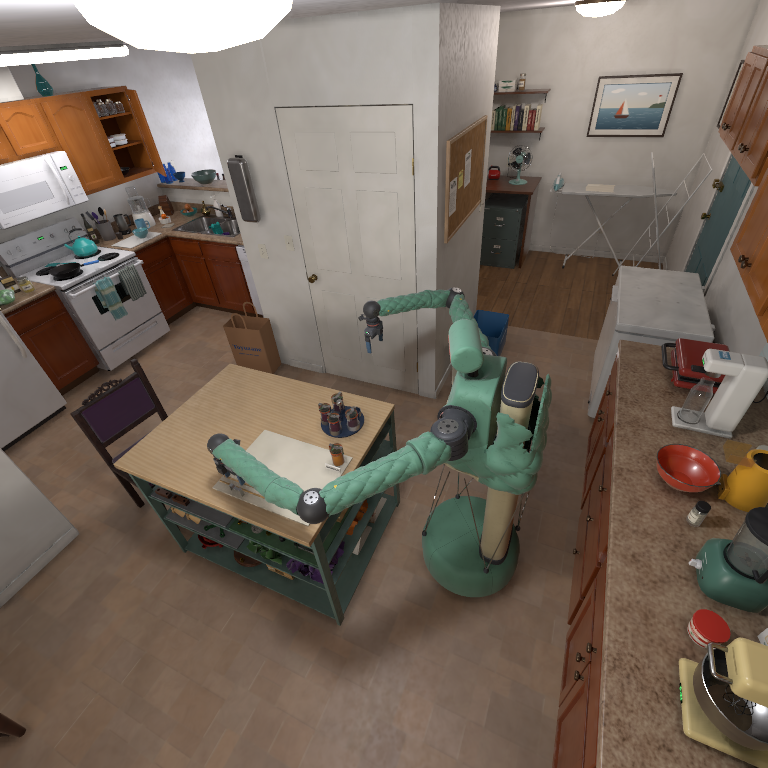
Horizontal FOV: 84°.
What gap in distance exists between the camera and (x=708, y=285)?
10.516 feet

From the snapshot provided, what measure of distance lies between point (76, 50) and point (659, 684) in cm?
457.5

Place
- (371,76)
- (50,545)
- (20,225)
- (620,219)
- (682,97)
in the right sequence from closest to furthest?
(371,76) → (50,545) → (20,225) → (682,97) → (620,219)

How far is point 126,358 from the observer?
417.8 centimetres

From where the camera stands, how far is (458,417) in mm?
1574

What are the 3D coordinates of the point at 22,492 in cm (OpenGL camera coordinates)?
(-202.0, -60.6, -237.8)

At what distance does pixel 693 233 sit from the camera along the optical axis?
404.8cm

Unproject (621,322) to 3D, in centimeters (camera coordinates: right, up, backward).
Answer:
(149.1, 38.6, -267.2)

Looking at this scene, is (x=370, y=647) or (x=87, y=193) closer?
(x=370, y=647)

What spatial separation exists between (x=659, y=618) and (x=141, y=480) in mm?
2262

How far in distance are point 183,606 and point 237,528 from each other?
72.5cm

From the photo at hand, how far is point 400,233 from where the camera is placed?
2.740 m

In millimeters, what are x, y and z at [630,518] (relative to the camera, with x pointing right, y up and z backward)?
(904, -493, -1561)

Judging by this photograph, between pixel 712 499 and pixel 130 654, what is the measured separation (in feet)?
9.016

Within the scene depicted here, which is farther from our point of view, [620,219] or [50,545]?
[620,219]

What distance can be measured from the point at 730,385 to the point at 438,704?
184.5cm

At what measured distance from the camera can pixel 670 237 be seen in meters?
4.937

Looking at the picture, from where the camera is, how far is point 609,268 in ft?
16.754

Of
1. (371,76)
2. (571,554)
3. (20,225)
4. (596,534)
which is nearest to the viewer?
(596,534)

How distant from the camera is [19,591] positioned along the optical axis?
2460mm

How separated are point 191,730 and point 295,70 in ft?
11.069

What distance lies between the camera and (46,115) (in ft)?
11.440

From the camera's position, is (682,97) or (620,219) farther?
(620,219)
